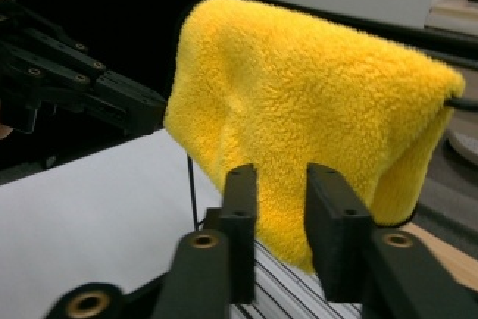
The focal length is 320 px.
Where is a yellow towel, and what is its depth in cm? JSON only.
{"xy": [299, 91], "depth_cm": 14.2}
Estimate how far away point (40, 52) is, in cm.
19.7
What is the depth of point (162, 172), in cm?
50.5
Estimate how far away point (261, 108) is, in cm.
15.3
